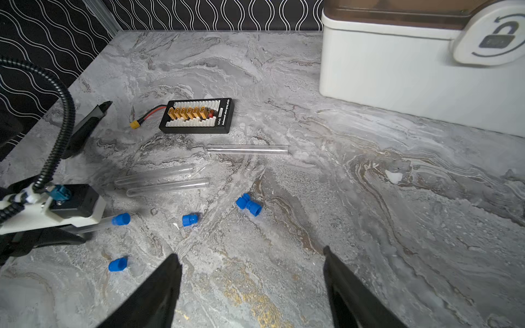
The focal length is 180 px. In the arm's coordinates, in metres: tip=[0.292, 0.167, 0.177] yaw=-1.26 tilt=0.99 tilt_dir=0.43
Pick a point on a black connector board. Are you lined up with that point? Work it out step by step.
Black connector board: at (203, 115)
Going straight down, the gripper lands at: (277, 270)
Error right in the image: about -0.129 m
Error up in the image: about 0.241 m
Image right, in the arm's axes = (cos(yaw), sin(yaw)) = (cos(-1.26), sin(-1.26)) = (0.306, -0.952)
Image up, in the arm's axes = (-sin(yaw), cos(yaw)) = (0.952, 0.306)
Move = error right * image right + error up * image up = -0.129 * (0.306, -0.952) + 0.241 * (0.952, 0.306) = (0.190, 0.197) m
Target = tip + move = (0.292, 0.167) + (0.190, 0.197) = (0.482, 0.364) m
Length of the move = sqrt(0.190^2 + 0.197^2) = 0.274 m
Lined up (within 0.02 m)? 0.274 >= 0.02, so no
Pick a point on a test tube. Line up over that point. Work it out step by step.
Test tube: at (159, 173)
Going straight down, the gripper lands at: (277, 270)
Error right in the image: about -0.209 m
Error up in the image: about 0.143 m
Image right, in the arm's axes = (cos(yaw), sin(yaw)) = (cos(-1.26), sin(-1.26)) = (0.306, -0.952)
Image up, in the arm's axes = (-sin(yaw), cos(yaw)) = (0.952, 0.306)
Move = error right * image right + error up * image up = -0.209 * (0.306, -0.952) + 0.143 * (0.952, 0.306) = (0.072, 0.243) m
Target = tip + move = (0.292, 0.167) + (0.072, 0.243) = (0.364, 0.410) m
Length of the move = sqrt(0.072^2 + 0.243^2) = 0.253 m
Lined up to begin with (within 0.02 m)? 0.253 >= 0.02, so no
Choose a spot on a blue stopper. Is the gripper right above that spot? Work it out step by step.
Blue stopper: at (117, 265)
Going straight down, the gripper lands at: (277, 270)
Error right in the image: about -0.229 m
Error up in the image: about 0.003 m
Image right, in the arm's axes = (cos(yaw), sin(yaw)) = (cos(-1.26), sin(-1.26)) = (0.306, -0.952)
Image up, in the arm's axes = (-sin(yaw), cos(yaw)) = (0.952, 0.306)
Move = error right * image right + error up * image up = -0.229 * (0.306, -0.952) + 0.003 * (0.952, 0.306) = (-0.067, 0.219) m
Target = tip + move = (0.292, 0.167) + (-0.067, 0.219) = (0.225, 0.386) m
Length of the move = sqrt((-0.067)^2 + 0.219^2) = 0.229 m
Lined up (within 0.02 m)? 0.229 >= 0.02, so no
